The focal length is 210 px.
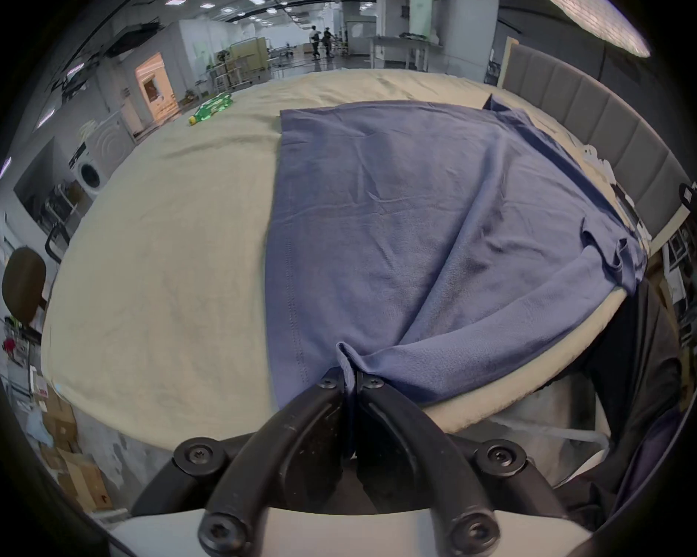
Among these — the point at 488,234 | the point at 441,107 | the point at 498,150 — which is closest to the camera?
the point at 488,234

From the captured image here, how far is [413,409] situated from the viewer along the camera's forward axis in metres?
0.065

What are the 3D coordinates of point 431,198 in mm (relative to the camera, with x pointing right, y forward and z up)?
(77, 178, 74)

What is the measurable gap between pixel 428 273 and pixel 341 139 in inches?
7.75

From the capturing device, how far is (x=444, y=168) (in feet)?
0.646

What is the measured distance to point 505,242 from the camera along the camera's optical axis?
0.158 metres

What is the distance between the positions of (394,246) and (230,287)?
132mm

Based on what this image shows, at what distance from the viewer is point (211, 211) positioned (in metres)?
0.186

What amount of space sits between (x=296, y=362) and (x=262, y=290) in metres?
0.059

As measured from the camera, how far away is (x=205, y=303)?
0.143 metres

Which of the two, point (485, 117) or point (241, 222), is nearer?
point (241, 222)

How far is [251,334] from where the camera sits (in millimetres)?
139

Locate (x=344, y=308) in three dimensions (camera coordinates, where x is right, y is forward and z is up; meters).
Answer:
(-0.003, 0.142, -0.020)

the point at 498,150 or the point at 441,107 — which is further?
the point at 441,107

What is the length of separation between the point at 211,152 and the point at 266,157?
0.138 m

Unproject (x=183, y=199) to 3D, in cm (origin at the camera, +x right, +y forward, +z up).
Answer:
(-21.1, 20.4, 10.0)

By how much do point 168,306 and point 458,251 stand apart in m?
0.249

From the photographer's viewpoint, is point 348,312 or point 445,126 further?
point 445,126

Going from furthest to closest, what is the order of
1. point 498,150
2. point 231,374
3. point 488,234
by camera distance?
point 498,150 → point 488,234 → point 231,374

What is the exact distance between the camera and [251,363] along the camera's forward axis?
0.132 meters

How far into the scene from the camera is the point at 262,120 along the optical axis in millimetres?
296

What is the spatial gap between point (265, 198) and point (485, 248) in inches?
8.13

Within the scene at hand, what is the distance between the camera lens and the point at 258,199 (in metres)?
0.187
